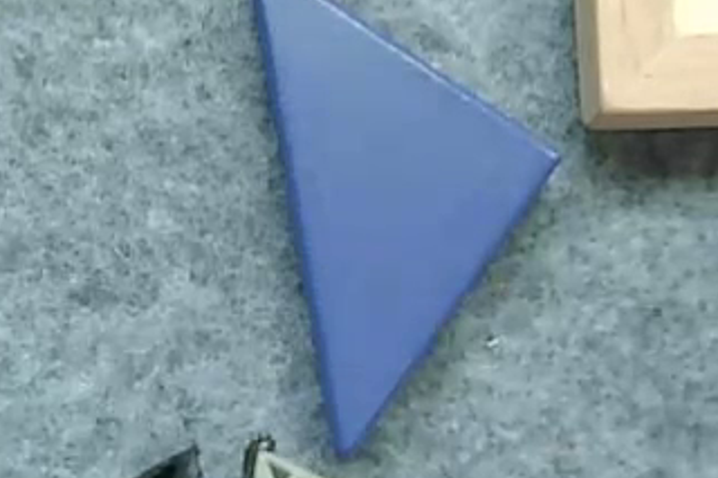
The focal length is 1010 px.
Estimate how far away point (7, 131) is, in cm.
13.8
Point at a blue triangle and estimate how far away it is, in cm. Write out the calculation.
Location: (416, 176)
Opposite edges: (290, 207), (555, 159)
Span in pixels = √((555 − 290)² + (207 − 159)²) = 269 px
Real span ≈ 3.3 cm
Distance from the camera = focal length × real span ÷ span in pixels = 1010 × 3.3 ÷ 269 = 12.4 cm
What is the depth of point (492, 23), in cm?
13.6
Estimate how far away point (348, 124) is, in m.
0.126
